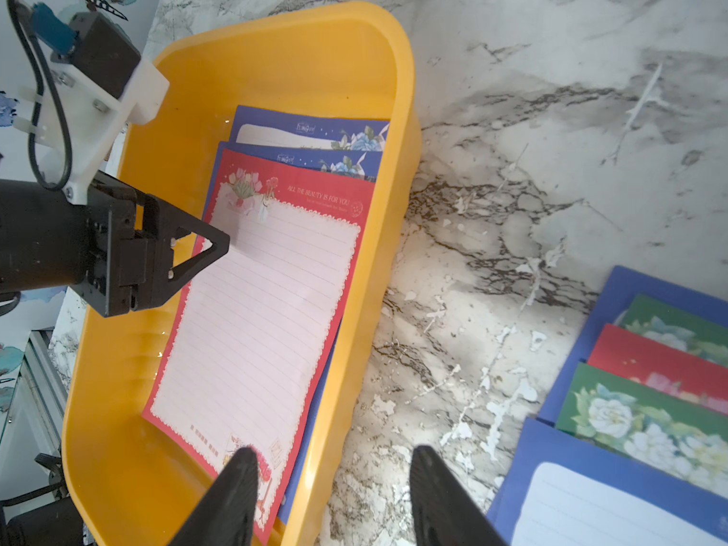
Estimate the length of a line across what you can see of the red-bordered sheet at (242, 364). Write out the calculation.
True size ≈ 24.5 cm
Edges: (209, 472), (303, 168)
Size in the image = √((303 − 209)² + (472 − 168)²) = 318 px
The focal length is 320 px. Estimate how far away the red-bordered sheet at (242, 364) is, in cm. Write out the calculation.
Distance = focal length × true size ÷ size in the image = 320 × 24.5 ÷ 318 = 24.7 cm
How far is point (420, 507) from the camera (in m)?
0.09
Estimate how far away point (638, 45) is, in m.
0.16
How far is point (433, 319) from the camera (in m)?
0.20
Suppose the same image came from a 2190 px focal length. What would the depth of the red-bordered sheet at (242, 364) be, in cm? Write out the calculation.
Distance = focal length × true size ÷ size in the image = 2190 × 24.5 ÷ 318 = 168.7 cm
